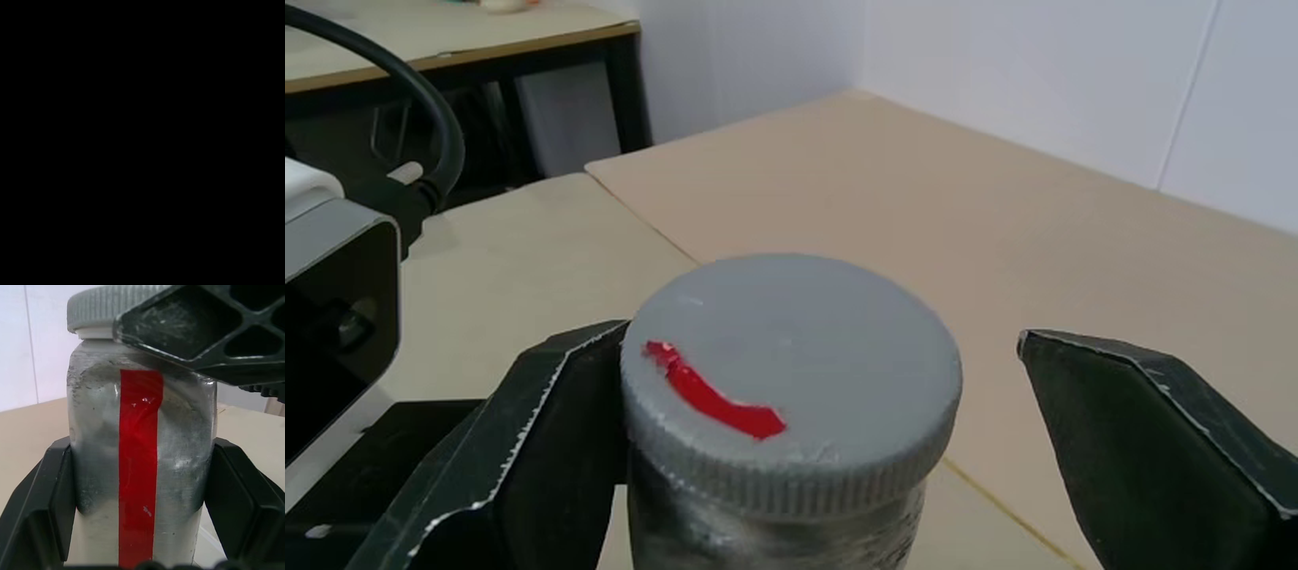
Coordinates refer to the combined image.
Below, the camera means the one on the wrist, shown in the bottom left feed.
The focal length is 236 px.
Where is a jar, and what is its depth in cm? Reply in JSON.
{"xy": [138, 462], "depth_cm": 6.9}
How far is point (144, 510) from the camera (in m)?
0.07
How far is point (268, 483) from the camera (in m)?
0.06
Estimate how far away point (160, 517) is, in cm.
7.6
